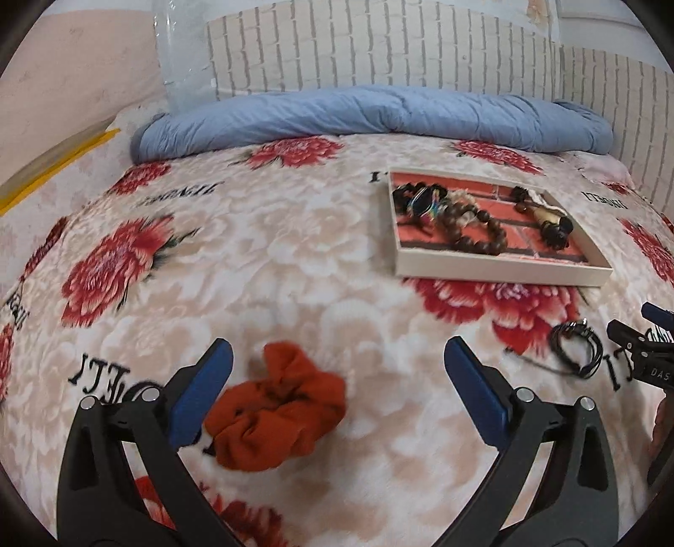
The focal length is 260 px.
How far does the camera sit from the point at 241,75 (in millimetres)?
900

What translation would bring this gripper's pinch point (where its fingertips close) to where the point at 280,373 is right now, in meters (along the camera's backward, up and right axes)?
(-0.027, -0.034, -0.037)

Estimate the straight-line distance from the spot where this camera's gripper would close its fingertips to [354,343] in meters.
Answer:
0.084

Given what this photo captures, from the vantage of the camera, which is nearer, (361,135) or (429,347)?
(429,347)

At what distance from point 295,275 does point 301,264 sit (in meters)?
0.018

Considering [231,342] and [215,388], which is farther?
[231,342]

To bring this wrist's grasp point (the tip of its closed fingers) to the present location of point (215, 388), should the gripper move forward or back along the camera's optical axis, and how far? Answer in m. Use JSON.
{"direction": "back", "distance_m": 0.044}

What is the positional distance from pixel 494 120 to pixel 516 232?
60.9 cm

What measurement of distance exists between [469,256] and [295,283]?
176 mm

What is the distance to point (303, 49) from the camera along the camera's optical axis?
836 millimetres

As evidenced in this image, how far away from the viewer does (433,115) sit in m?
0.668

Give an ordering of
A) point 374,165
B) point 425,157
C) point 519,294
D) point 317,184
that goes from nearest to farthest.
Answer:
point 519,294 → point 317,184 → point 374,165 → point 425,157

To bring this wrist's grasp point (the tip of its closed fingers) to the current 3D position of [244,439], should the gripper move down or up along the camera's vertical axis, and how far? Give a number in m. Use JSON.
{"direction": "down", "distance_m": 0.053}

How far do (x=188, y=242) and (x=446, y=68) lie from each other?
1259 mm

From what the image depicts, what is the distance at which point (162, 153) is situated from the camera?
0.730m

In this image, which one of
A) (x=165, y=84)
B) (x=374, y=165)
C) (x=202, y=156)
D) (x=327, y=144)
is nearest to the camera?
(x=374, y=165)

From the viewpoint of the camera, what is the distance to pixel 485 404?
6.7 cm

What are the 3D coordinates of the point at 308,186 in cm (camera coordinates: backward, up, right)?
(-44.1, 14.3, -4.9)

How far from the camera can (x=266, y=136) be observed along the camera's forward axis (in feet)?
2.337

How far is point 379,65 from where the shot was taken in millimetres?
887

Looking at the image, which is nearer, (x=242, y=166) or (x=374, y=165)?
(x=374, y=165)

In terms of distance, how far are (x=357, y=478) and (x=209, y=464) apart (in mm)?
104

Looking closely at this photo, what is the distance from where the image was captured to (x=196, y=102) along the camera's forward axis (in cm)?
94.4

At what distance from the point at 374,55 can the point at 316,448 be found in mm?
1287

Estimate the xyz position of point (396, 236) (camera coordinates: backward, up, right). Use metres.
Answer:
(-0.255, 0.032, 0.059)

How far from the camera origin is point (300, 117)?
2.253ft

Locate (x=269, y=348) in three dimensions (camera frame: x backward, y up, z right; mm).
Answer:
(-175, -57, -48)
